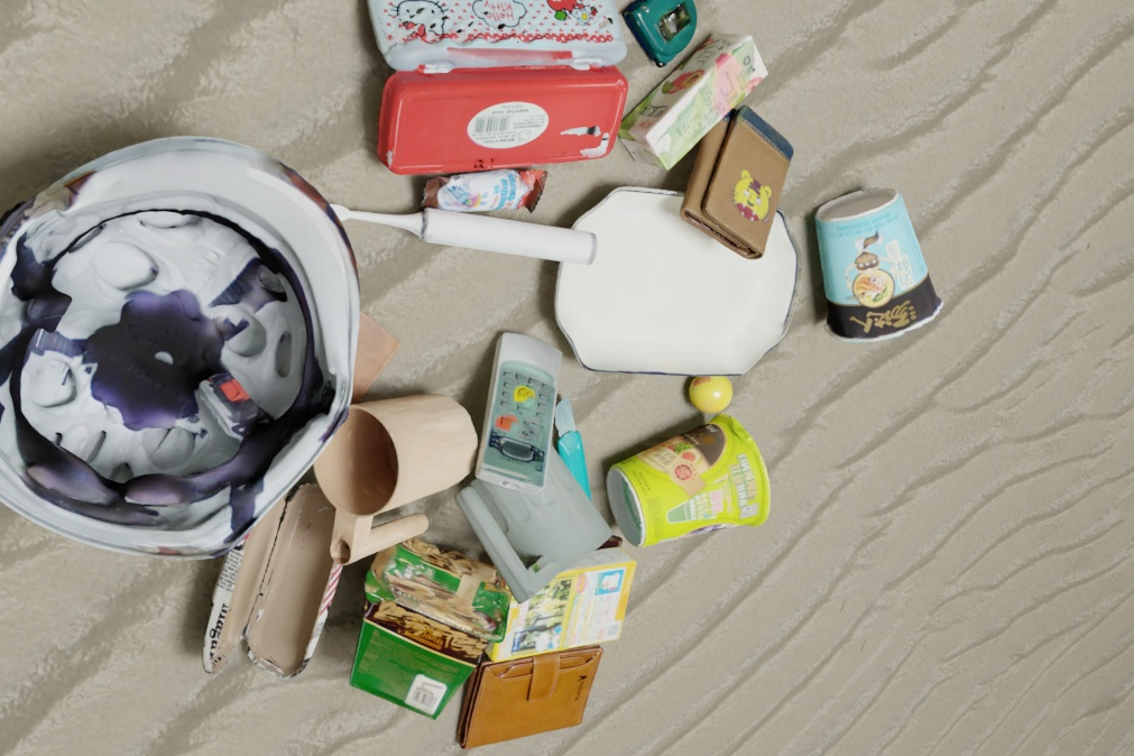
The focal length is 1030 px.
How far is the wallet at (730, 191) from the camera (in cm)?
87.9
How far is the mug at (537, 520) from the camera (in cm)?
85.3
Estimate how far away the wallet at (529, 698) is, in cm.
98.8
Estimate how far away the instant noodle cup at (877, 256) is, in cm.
97.7
